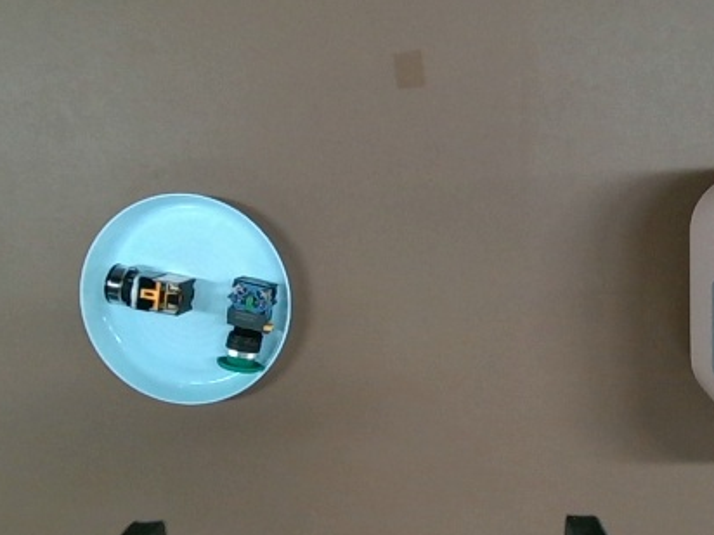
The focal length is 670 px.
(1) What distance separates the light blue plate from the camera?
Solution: Approximately 582 mm.
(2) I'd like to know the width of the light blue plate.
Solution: Somewhere near 184 mm.
